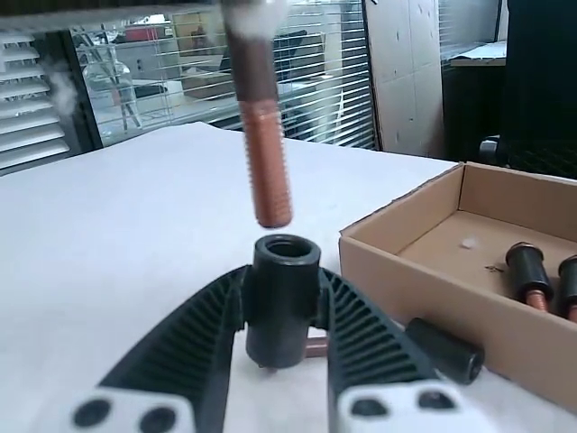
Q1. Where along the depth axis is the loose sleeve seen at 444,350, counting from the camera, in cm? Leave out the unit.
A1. 20.4

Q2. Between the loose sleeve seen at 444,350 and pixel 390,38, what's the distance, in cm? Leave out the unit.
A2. 157.6

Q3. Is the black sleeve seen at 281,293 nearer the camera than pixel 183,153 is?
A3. Yes

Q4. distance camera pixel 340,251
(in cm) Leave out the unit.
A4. 26.0

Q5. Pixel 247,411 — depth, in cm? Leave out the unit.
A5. 19.5

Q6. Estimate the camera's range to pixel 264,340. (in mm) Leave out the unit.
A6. 123

